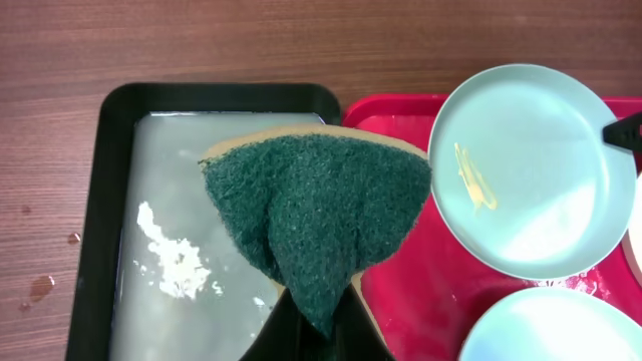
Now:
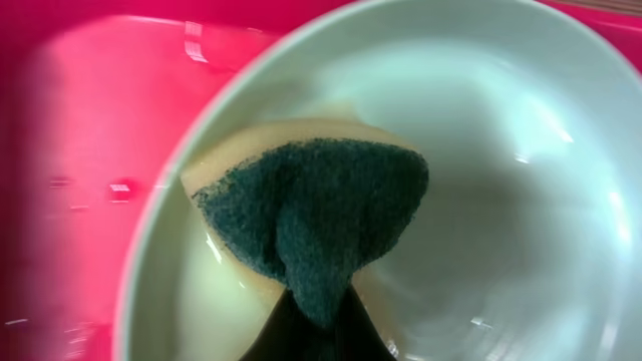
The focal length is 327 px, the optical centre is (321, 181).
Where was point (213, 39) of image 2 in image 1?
[407, 120]
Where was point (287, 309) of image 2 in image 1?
on the gripper
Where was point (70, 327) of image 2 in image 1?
hidden
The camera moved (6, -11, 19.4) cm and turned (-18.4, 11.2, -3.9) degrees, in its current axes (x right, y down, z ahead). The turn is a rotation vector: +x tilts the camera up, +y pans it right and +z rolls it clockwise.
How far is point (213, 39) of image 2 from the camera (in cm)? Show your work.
Same point in image 1: (407, 120)
Lens distortion: small
Without the rotation = (407, 120) rotated by (18.4, -11.2, 3.9) degrees = (355, 9)
Shift in x = 355 - 213 = 142 px
Pixels from centre = 355 - 321 = 34 px
Depth = (focal length * move right - pixels from centre * move ahead) / shift = (327 * 6 - 34 * 19.4) / 142 = (1962 - 659.6) / 142 = 1302.4 / 142 = 9.2 cm
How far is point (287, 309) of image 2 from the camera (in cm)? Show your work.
Same point in image 1: it moves with the camera, so can't triangulate
Depth ≈ 7.4 cm
